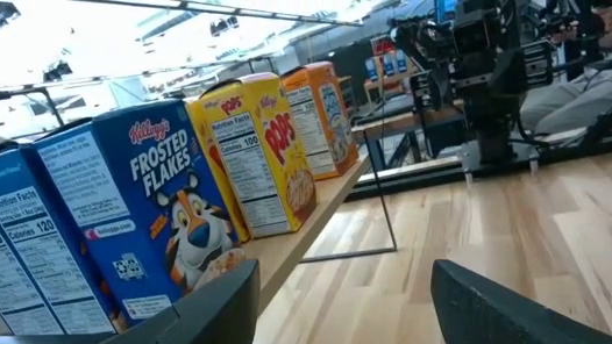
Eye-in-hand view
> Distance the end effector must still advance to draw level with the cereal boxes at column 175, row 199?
About 3.8 in.
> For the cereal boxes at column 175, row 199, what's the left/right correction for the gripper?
Looks like 3.4 in left.
